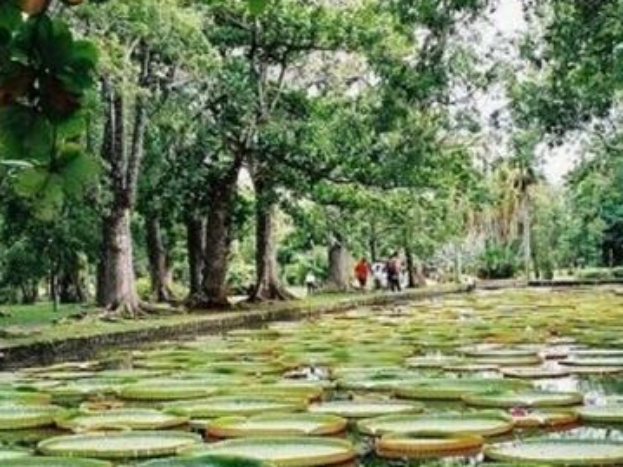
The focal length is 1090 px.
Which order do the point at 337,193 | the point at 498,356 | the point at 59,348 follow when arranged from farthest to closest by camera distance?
the point at 337,193, the point at 59,348, the point at 498,356

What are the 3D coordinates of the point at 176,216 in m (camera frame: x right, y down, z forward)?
(-3.79, -0.48, 30.71)

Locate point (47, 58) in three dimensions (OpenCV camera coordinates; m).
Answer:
(-0.44, -0.29, 1.85)

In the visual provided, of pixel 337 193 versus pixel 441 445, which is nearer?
pixel 441 445

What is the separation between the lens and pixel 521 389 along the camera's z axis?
448 inches

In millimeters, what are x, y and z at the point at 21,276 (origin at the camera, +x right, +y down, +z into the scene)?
(-10000, 1501, 37721)

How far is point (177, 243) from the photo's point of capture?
51185 millimetres

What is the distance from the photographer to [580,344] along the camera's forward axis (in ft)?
55.4

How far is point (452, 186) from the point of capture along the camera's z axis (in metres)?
32.3

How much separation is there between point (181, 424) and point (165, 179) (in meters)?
19.7

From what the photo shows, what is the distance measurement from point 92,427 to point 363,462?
2.51m

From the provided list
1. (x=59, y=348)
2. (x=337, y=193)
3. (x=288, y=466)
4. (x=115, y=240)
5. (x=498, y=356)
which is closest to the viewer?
(x=288, y=466)

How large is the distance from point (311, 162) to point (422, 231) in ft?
48.2

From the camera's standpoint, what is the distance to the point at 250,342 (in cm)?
1850

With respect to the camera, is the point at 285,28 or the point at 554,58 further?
the point at 285,28

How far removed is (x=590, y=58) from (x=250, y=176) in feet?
42.4

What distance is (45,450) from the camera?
27.0 feet

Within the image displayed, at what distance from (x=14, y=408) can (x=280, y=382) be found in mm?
3144

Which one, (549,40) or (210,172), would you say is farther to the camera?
(210,172)

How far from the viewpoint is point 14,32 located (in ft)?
6.25

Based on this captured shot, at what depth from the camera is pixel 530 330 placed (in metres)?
20.2

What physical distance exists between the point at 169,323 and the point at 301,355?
25.4 ft

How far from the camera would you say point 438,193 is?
115 ft
